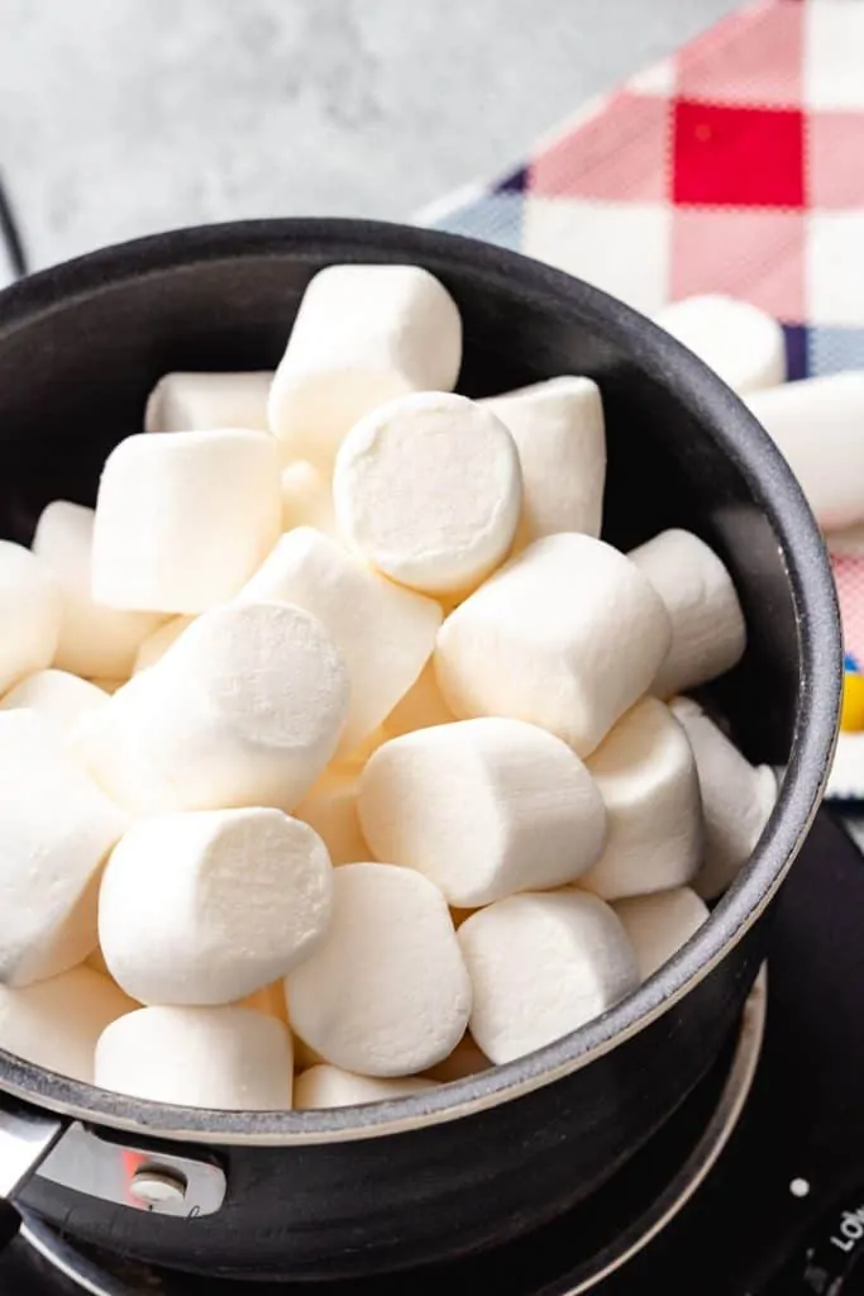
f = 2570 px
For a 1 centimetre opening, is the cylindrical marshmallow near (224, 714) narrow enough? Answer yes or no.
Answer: No
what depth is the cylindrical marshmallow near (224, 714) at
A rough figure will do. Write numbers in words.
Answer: Thirty centimetres
